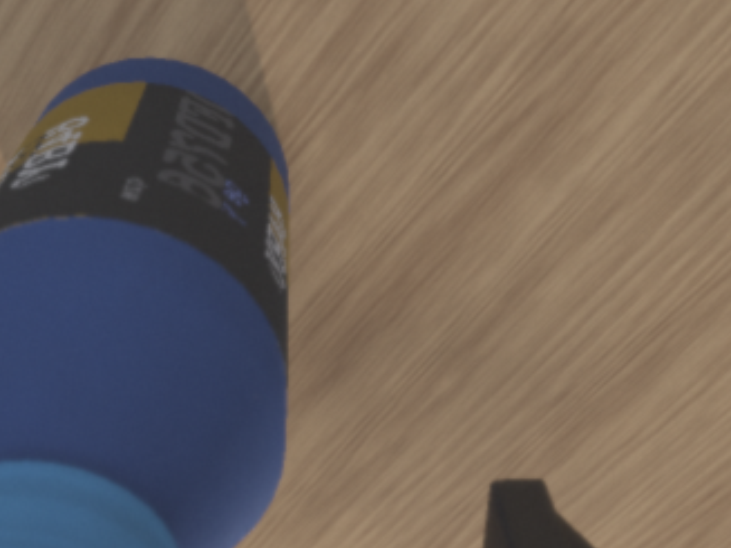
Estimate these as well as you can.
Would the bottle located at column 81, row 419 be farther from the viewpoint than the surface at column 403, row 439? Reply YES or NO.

NO

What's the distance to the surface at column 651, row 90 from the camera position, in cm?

19.1 cm

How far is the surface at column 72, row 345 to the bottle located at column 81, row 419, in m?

0.009 m

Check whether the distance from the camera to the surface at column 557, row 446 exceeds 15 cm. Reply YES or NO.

YES

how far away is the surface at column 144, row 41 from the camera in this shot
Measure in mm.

180 mm

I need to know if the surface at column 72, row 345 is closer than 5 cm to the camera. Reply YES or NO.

NO

